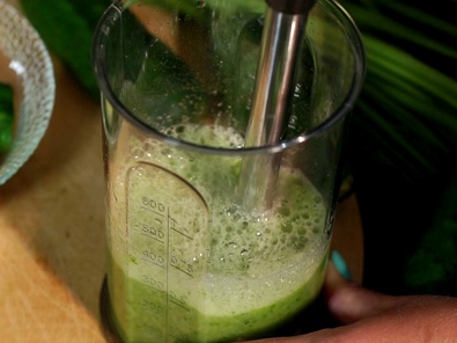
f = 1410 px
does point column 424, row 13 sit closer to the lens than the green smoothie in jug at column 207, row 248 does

No

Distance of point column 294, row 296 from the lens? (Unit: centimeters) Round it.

55 cm

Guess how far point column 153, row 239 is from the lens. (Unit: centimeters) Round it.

53 cm

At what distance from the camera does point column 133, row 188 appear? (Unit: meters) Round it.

0.52 m

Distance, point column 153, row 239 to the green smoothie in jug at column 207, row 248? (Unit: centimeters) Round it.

2 cm

